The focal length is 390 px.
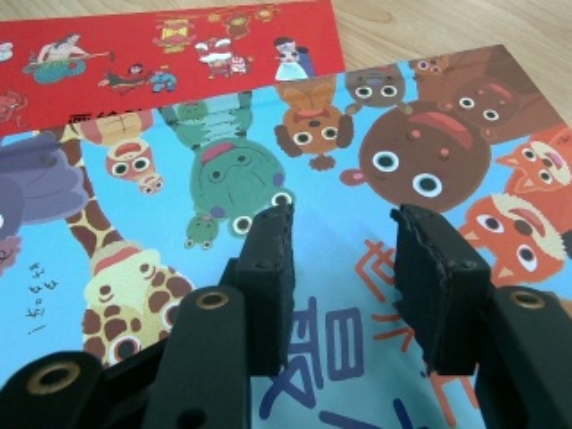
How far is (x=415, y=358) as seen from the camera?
0.321ft

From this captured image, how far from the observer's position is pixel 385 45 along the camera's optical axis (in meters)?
0.192

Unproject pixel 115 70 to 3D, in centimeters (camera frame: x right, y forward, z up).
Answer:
(-7.5, 17.7, 6.4)

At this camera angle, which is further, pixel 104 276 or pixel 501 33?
pixel 501 33

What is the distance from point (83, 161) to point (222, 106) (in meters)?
0.052

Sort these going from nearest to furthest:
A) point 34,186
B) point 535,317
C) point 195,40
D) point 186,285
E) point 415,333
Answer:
point 535,317 → point 415,333 → point 186,285 → point 34,186 → point 195,40

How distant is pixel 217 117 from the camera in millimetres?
145

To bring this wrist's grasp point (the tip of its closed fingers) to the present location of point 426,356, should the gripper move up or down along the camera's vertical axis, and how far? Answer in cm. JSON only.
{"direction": "down", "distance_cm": 2.2}

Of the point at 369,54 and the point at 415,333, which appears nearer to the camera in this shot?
the point at 415,333

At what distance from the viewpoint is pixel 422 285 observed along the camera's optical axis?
77mm

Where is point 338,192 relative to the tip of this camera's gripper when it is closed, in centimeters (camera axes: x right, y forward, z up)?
(0.0, 1.4, 1.4)

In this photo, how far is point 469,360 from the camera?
0.070 meters

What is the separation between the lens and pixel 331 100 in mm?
146

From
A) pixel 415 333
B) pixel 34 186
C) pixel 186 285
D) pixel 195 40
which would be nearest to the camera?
pixel 415 333

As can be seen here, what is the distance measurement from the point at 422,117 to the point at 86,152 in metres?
0.120

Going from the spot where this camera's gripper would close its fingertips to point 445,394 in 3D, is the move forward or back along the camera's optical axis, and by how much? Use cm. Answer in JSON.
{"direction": "back", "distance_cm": 1.8}

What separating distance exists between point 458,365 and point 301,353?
0.042 m

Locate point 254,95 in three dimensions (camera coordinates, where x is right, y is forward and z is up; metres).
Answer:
(-0.012, 0.149, 0.045)

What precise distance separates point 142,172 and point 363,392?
0.097m

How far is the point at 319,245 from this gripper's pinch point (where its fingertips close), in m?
0.009

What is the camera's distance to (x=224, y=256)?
116 millimetres

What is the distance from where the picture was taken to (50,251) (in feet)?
0.396

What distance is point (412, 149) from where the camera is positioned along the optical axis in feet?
0.432

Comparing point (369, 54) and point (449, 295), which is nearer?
point (449, 295)

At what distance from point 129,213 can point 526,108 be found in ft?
0.475

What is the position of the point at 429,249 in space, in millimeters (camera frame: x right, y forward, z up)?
(28, 74, -7)
